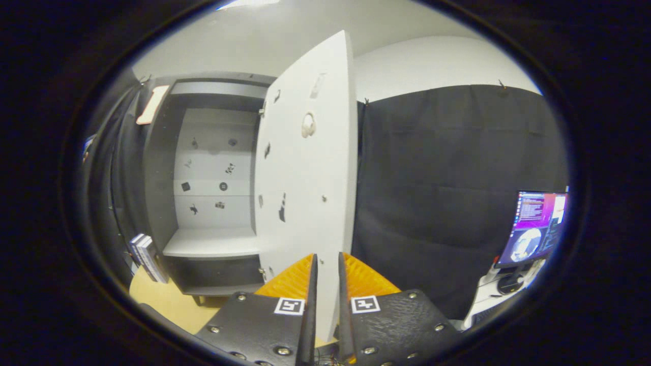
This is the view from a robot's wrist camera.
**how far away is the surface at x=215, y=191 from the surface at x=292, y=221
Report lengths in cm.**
57.8 centimeters

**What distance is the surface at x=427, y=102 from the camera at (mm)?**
717 millimeters

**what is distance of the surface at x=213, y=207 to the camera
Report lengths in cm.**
58.6 centimeters

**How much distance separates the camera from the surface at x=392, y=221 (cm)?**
95.4 centimeters

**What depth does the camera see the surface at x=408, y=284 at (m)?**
0.800 meters

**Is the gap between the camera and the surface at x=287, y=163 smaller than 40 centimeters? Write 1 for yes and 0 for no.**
1

